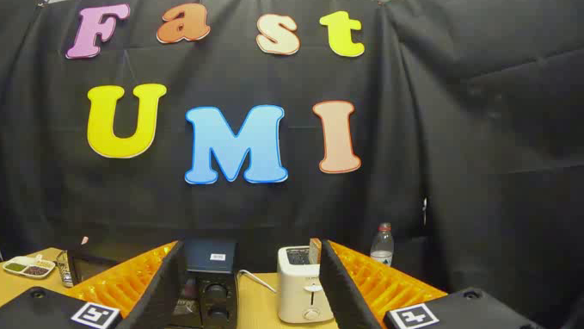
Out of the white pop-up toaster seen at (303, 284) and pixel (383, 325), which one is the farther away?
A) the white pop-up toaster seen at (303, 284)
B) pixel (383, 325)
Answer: A)
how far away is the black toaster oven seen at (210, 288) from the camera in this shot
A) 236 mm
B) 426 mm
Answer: B)
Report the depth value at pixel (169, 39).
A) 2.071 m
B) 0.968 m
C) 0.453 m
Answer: B)
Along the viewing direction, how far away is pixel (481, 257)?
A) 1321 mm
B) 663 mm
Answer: B)
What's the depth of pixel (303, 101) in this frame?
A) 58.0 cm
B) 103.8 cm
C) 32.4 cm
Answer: B)
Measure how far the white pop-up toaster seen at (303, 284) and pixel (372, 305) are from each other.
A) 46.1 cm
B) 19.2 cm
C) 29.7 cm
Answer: A)
